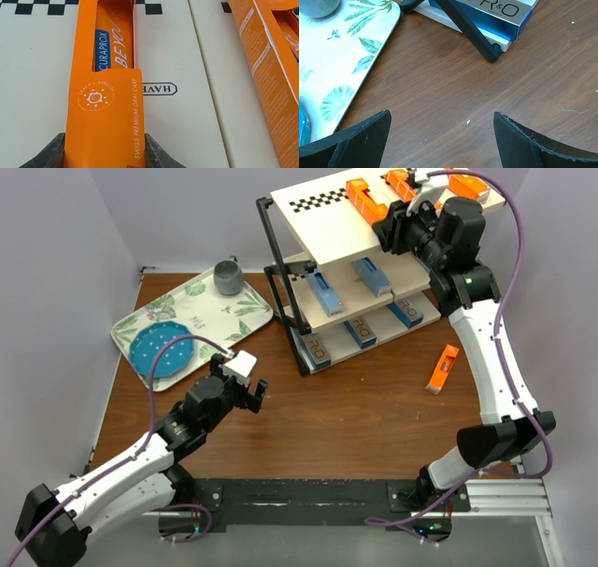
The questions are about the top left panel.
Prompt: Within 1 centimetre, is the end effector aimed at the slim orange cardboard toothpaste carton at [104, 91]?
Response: No

